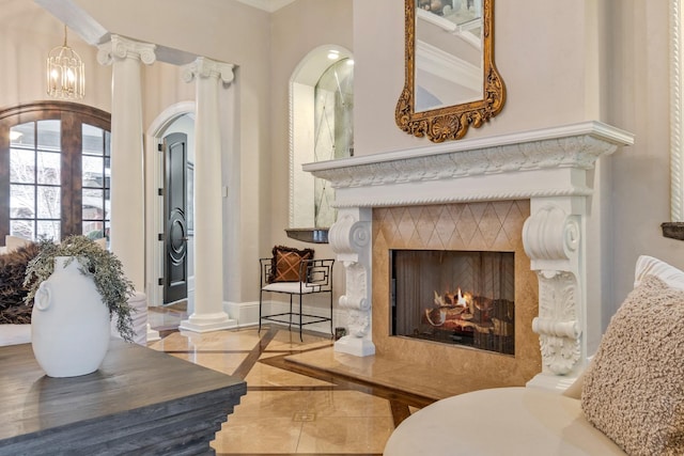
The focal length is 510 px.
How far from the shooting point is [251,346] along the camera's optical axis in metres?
4.23

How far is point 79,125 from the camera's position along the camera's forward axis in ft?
21.3

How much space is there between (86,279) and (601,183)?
261 cm

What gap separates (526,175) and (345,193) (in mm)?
1379

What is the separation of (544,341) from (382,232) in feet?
4.51

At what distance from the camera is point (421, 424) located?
129cm

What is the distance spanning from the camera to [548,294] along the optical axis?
106 inches

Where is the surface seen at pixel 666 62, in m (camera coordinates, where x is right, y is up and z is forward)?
(1.75, 0.89, 2.77)

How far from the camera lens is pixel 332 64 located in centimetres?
520

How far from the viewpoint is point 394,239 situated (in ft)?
11.8

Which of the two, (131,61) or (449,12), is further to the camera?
(131,61)

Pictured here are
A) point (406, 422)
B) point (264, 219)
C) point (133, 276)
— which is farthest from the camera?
point (264, 219)

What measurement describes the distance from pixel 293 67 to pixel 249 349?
111 inches

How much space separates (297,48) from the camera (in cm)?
517

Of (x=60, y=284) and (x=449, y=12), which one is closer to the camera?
(x=60, y=284)

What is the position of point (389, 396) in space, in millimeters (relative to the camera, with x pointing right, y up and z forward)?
(266, -943, 2875)

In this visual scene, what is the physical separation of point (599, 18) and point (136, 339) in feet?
10.2

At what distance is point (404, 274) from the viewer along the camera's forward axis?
3.64 meters

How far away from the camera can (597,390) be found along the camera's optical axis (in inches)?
46.6

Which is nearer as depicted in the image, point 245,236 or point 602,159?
point 602,159

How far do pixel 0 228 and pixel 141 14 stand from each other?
10.4 ft

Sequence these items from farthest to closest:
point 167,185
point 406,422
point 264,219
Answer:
point 167,185
point 264,219
point 406,422

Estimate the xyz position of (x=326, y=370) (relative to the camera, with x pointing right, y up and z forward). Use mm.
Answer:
(-102, -932, 3375)
